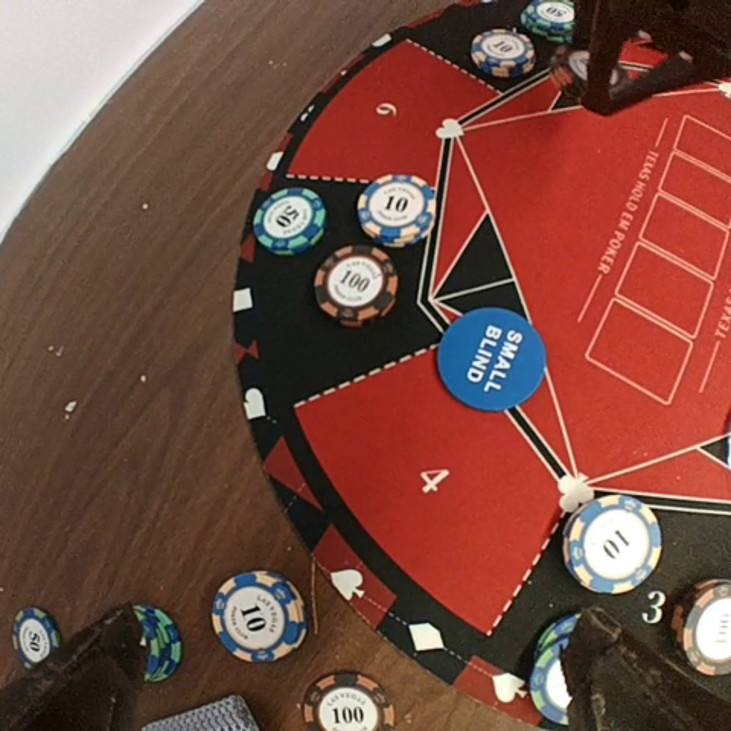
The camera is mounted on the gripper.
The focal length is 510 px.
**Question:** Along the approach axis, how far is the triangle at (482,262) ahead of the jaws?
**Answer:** roughly 7.1 inches

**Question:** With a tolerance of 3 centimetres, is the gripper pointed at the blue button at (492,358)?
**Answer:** no

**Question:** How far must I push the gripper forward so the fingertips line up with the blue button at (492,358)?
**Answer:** roughly 5.7 inches

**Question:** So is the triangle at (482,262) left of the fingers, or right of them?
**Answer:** right

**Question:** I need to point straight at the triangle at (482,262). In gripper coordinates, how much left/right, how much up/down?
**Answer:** 2.4 inches to the right / 1.6 inches up

